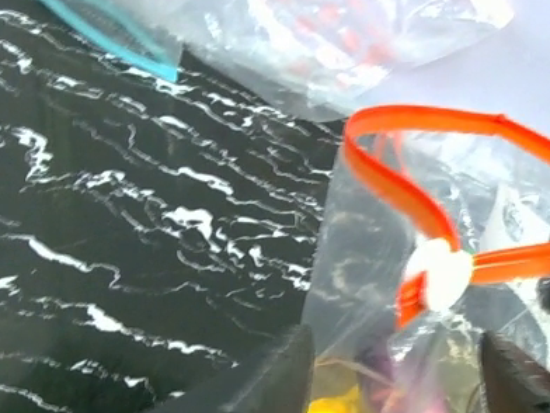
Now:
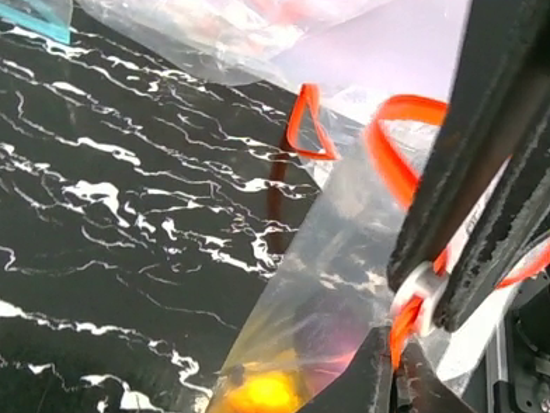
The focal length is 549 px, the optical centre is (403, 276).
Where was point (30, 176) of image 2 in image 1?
[135, 202]
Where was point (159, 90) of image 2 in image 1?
[252, 125]
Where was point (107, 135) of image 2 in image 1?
[204, 166]
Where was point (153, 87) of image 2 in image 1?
[247, 122]
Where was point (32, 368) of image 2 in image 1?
[128, 381]
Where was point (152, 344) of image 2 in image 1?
[234, 366]
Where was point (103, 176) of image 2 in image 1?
[198, 203]
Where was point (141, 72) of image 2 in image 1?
[236, 108]
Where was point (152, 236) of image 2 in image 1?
[239, 262]
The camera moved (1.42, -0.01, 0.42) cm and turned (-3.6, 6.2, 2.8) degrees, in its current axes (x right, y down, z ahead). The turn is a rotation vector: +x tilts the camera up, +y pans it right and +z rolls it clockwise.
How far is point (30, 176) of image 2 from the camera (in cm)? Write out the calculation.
In image 1: (135, 202)
Lens distortion: too large to triangulate
Depth ≈ 43.0 cm
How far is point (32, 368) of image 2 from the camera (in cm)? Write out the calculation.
In image 1: (128, 381)
Lens distortion: small
With the camera's turn undone = (128, 381) rotated by (3.6, -6.2, -2.8) degrees = (58, 366)
Shift in x = 58 − 32 = 26 px
Pixels from centre = 58 − 403 = -345 px
Depth = (focal length × move right − pixels from centre × move ahead) ÷ shift = (549 × 1.42 − (-345) × 0.42) ÷ 26 = (779.58 − (-144.9)) ÷ 26 = 924.48 ÷ 26 = 35.6 cm
